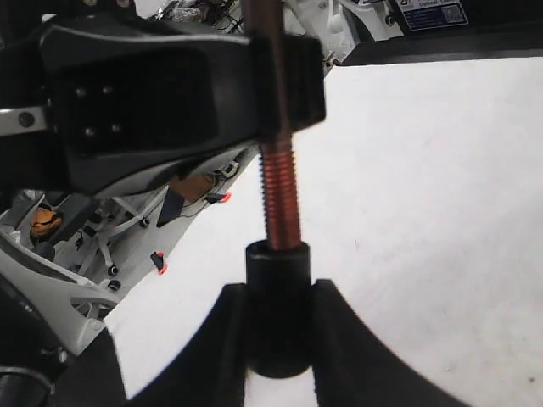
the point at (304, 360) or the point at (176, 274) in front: The point at (304, 360)
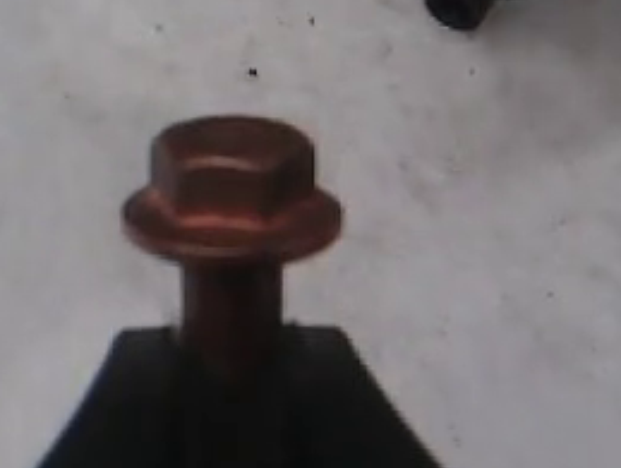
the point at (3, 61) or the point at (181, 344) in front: The point at (181, 344)
